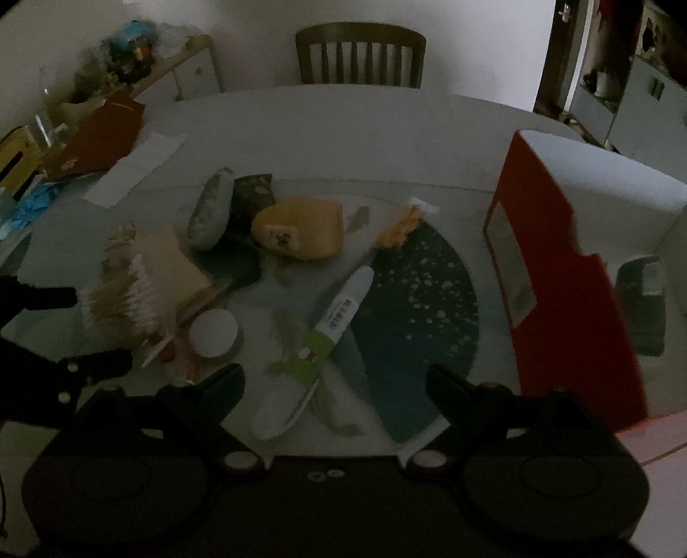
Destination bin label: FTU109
[request] From the camera, how far is the surface at x=493, y=461, in cm?
[reply] ~5.2 cm
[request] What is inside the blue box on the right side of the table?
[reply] The box is red, not blue; a dark object is in it.
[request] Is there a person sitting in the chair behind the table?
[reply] No, the chair is empty.
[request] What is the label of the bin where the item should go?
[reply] FTU109
[request] am i right that the white-and-green tube at x=317, y=343 is further from camera than the red box at x=554, y=274
Return a boolean.
[reply] True
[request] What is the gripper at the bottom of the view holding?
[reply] The gripper isn't holding anything; its jaws are open and empty.
